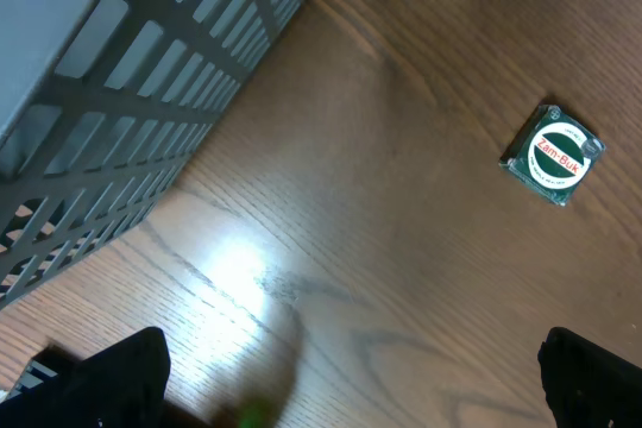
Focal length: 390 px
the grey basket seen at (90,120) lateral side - left
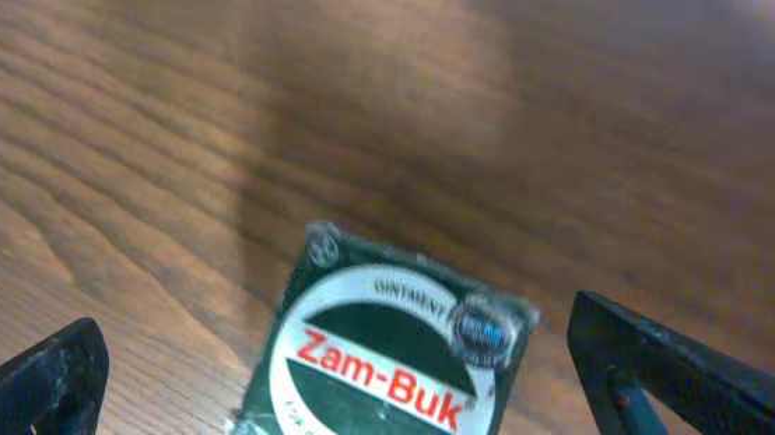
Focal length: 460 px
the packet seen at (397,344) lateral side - right
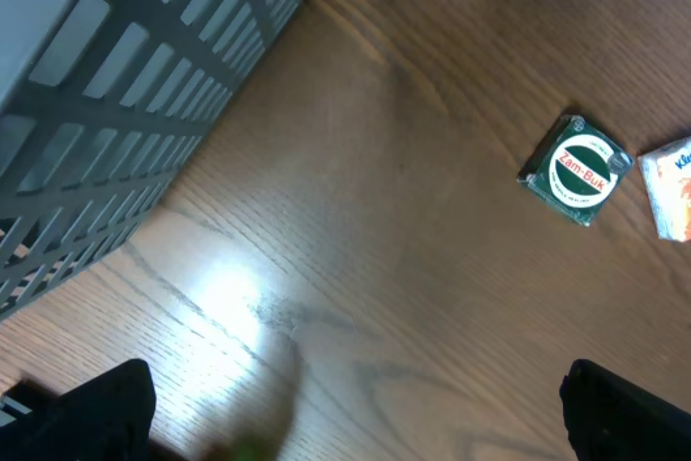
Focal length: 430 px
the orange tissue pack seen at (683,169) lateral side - right
